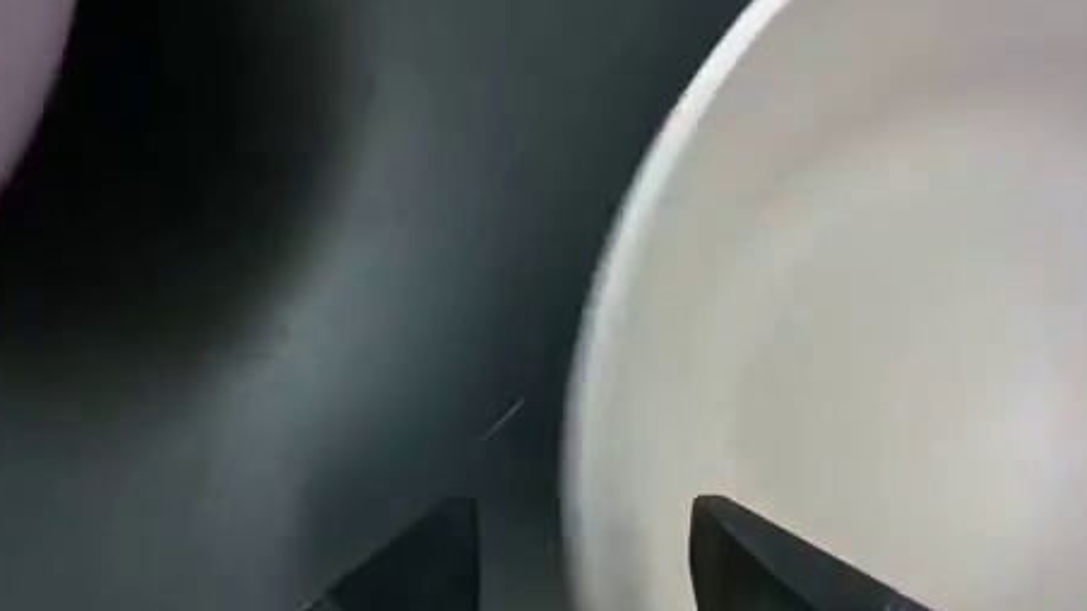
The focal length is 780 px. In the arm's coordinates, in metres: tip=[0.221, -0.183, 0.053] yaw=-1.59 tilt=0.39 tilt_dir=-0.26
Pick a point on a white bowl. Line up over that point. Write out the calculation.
White bowl: at (929, 340)
Where the gripper would land: (540, 500)
Gap right in the image ≈ 0.073 m
Gap up in the image ≈ 0.030 m
Image right, in the arm's axes = (cos(yaw), sin(yaw)) = (cos(-1.59), sin(-1.59)) = (-0.019, -1.000)
Image up, in the arm's axes = (-sin(yaw), cos(yaw)) = (1.000, -0.019)
Move = gap right × image right + gap up × image up = 0.073 × (-0.019, -1.000) + 0.030 × (1.000, -0.019) = (0.029, -0.074) m
Goal = tip + move = (0.221, -0.183) + (0.029, -0.074) = (0.250, -0.257) m
Length of the move = √(0.029² + (-0.074)²) = 0.079 m
Lined up already (within 0.02 m)? 0.079 ≥ 0.02, so no
